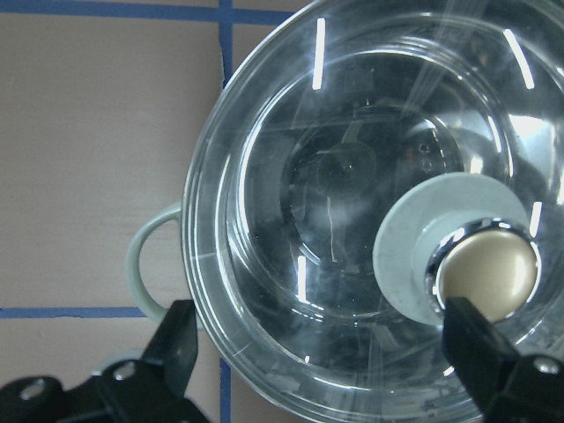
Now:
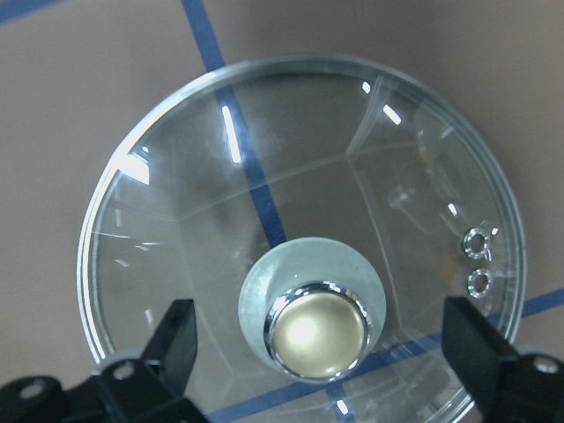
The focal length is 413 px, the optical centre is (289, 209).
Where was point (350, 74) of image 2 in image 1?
out of view
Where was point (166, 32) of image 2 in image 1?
out of view
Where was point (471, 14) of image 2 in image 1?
[80, 118]
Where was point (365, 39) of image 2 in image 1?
[1, 107]
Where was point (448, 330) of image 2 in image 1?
on the gripper
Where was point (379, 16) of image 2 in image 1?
[14, 96]
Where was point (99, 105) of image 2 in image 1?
out of view
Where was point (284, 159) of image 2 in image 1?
out of view
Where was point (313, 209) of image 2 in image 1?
out of view
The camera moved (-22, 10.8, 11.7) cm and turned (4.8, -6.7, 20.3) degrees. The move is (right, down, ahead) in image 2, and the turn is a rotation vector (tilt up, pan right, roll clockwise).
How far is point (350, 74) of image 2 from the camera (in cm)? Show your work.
In image 1: out of view, so can't triangulate
Depth: about 21.0 cm
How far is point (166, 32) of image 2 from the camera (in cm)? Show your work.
In image 1: out of view, so can't triangulate
Depth: about 20.3 cm
